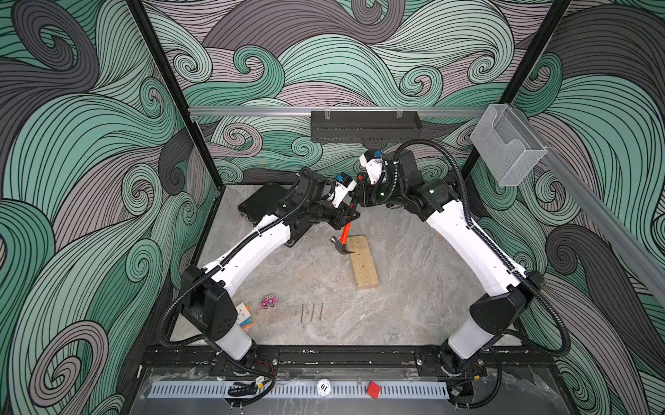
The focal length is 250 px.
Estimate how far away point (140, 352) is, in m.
0.755
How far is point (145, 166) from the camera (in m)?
0.779
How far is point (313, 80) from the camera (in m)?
0.899
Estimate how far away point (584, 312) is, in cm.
67.1
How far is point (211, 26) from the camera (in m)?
0.779
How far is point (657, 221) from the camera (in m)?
0.520
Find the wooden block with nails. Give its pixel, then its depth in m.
(365, 275), 0.891 m
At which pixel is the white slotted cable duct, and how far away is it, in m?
(156, 390), 0.711 m
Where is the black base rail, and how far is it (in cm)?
(184, 361), 76.4 cm
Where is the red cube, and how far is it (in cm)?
(374, 390), 69.0 cm
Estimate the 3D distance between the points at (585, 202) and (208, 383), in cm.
111.7
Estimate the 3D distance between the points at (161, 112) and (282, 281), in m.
0.719
